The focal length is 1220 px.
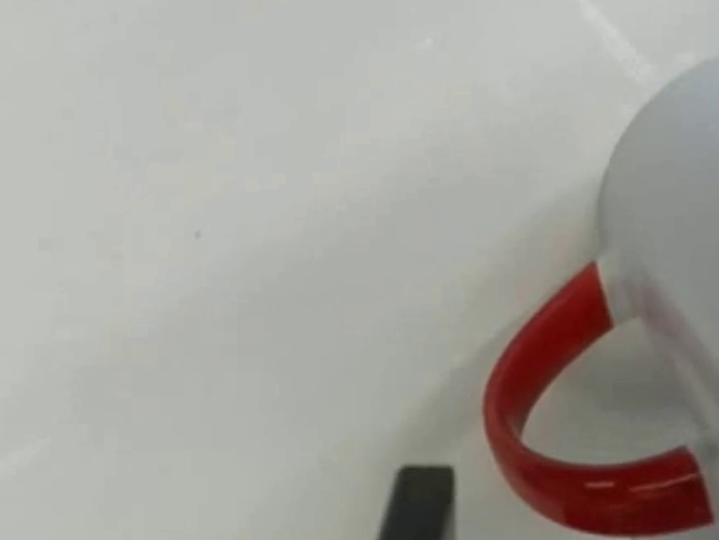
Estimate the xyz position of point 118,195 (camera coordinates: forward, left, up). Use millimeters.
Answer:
(281, 52, 16)

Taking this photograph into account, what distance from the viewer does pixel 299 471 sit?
320mm

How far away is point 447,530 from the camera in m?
0.146

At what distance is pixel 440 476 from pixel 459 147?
0.476 feet

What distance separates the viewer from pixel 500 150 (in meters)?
0.289

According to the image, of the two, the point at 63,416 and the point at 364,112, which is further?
the point at 63,416

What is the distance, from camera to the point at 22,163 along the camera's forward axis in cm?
27.5

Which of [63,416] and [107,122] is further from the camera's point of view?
[63,416]

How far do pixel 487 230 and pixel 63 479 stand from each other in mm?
121

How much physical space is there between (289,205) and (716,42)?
0.107 m

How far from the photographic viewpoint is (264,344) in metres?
0.302

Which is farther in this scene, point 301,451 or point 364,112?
point 301,451

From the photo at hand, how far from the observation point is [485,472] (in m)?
0.329

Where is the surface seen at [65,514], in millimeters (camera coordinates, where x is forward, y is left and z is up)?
(314, 73, -62)

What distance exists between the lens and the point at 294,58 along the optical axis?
0.273 metres

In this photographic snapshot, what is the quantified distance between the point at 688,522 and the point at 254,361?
0.122 metres

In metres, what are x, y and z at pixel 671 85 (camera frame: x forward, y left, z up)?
(0.285, -0.074, 0.044)

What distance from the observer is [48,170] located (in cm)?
27.6

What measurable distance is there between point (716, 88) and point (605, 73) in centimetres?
2.6

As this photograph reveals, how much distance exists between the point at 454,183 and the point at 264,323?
0.057m

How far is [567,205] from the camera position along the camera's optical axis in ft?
0.975
